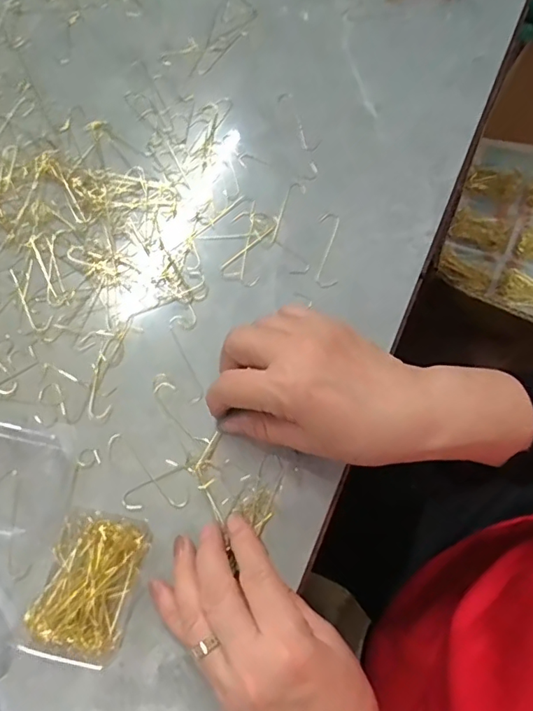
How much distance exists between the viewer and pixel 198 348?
352mm

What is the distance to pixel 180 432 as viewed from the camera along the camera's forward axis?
13.06 inches

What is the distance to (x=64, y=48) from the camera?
45.8cm

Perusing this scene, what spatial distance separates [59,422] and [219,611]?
157 mm

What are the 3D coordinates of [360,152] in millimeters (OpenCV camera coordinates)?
(78, -168, 427)

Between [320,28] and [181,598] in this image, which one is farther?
[320,28]

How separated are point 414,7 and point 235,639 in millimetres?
541

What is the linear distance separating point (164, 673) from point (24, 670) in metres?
0.08

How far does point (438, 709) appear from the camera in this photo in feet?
0.95

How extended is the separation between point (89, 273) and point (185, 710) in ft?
0.91

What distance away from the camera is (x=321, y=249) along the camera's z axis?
1.240 feet

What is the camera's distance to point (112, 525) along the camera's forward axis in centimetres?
29.7

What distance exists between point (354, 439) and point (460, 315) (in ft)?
0.86

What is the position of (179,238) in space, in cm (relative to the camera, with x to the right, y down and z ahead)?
(-6.5, -8.7, 38.4)

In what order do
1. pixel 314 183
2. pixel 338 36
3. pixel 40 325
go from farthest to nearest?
1. pixel 338 36
2. pixel 314 183
3. pixel 40 325

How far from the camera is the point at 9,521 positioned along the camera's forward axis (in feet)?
1.01

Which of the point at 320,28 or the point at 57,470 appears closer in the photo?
the point at 57,470

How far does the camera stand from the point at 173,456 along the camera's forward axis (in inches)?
12.80

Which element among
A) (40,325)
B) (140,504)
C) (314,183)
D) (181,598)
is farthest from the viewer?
(314,183)

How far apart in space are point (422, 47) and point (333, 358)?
337mm

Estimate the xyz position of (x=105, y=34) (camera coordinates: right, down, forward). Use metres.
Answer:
(-0.147, -0.292, 0.469)

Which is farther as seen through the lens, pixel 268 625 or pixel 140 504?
pixel 140 504

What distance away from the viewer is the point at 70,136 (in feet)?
1.38
